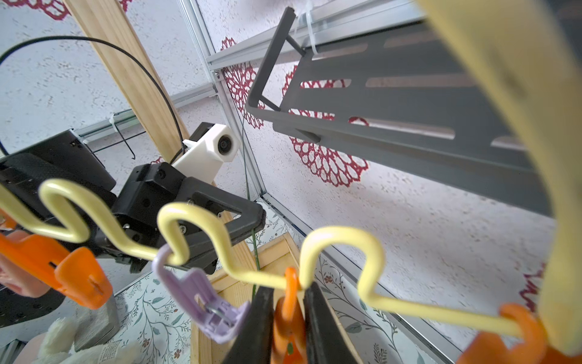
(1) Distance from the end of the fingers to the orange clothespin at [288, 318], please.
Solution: Around 24 mm
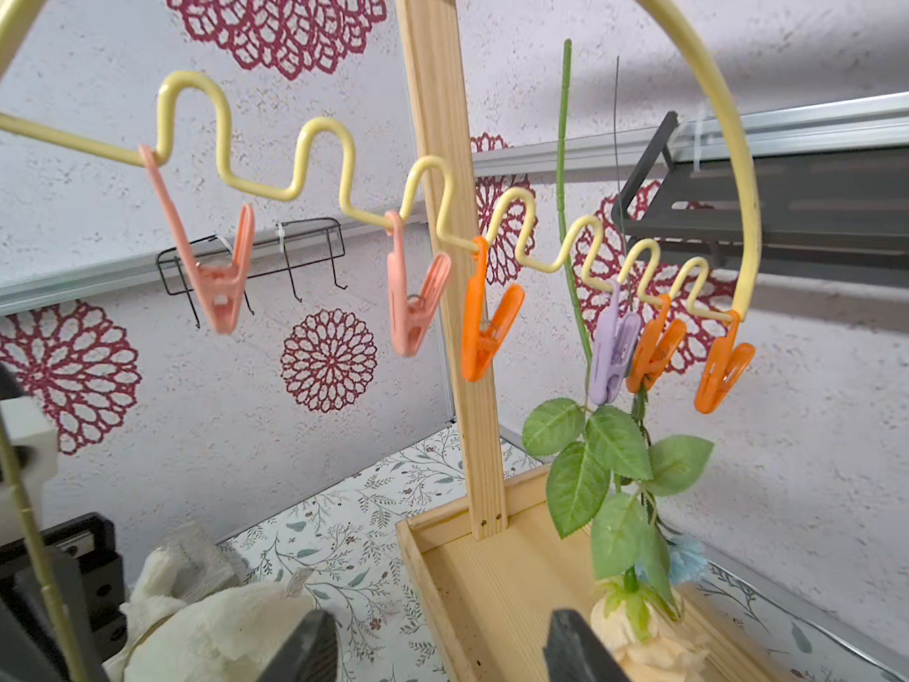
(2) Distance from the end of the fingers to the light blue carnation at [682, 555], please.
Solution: Around 275 mm
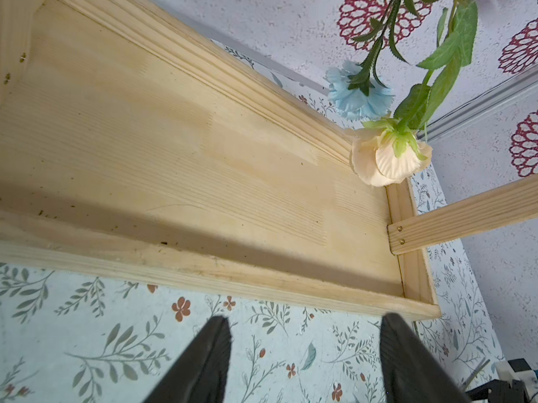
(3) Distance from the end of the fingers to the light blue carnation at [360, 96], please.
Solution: Around 213 mm
